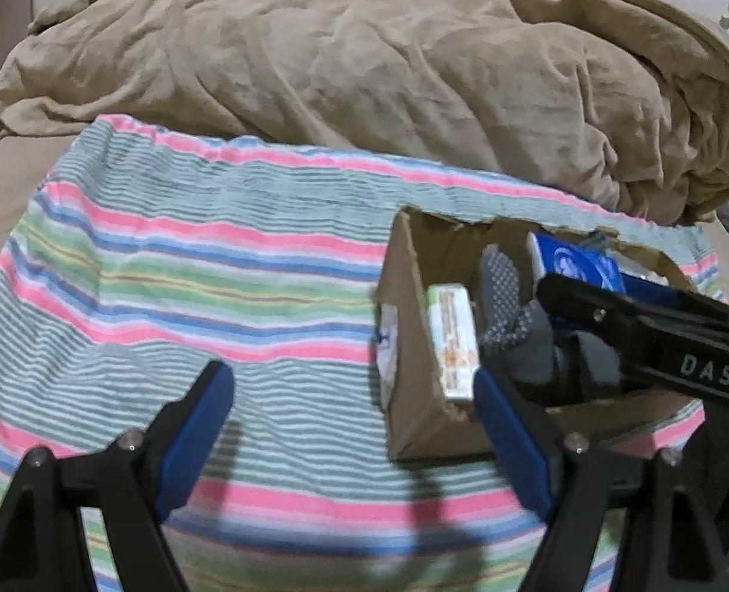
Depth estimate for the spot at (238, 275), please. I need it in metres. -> Close to 0.228 m.
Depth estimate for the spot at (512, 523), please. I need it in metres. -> Close to 0.149 m.
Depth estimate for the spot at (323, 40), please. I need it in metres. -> Close to 0.313 m.
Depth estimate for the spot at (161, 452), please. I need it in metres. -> Close to 0.070 m.
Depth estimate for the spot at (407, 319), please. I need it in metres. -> Close to 0.160 m.
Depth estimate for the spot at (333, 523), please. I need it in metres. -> Close to 0.133 m.
